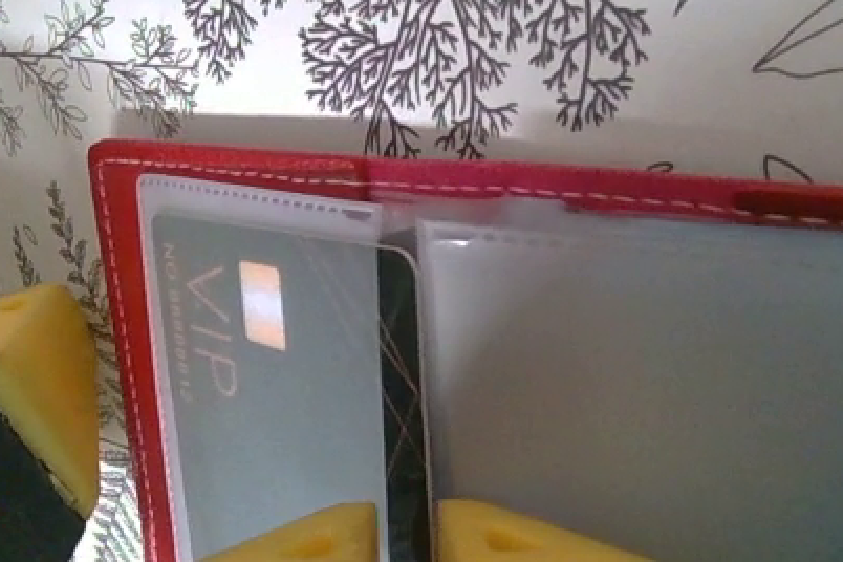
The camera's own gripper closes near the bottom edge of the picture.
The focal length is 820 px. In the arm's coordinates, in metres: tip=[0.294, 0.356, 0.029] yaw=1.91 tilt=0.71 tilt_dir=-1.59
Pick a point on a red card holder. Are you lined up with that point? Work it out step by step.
Red card holder: pixel (365, 179)
Going straight down, the gripper lands at: (471, 491)
Error right in the image: about -0.016 m
Error up in the image: about 0.038 m
Image right, in the arm's axes = (cos(yaw), sin(yaw)) = (cos(1.91), sin(1.91)) = (-0.333, 0.943)
Image up, in the arm's axes = (-sin(yaw), cos(yaw)) = (-0.943, -0.333)
Move = error right * image right + error up * image up = -0.016 * (-0.333, 0.943) + 0.038 * (-0.943, -0.333) = (-0.031, -0.028) m
Target = tip + move = (0.294, 0.356) + (-0.031, -0.028) = (0.263, 0.328) m
Distance to move = sqrt((-0.031)^2 + (-0.028)^2) = 0.042 m
Lined up (within 0.02 m)? 0.042 >= 0.02, so no
